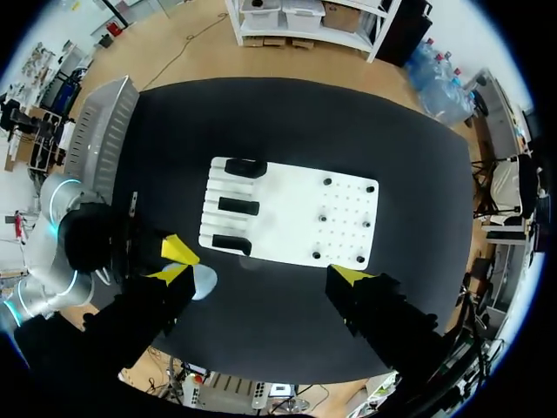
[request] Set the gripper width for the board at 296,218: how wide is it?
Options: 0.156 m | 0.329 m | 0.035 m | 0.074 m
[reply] 0.156 m
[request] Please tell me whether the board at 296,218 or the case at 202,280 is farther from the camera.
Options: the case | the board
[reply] the board
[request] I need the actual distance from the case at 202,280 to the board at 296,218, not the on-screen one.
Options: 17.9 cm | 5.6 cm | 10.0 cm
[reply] 17.9 cm
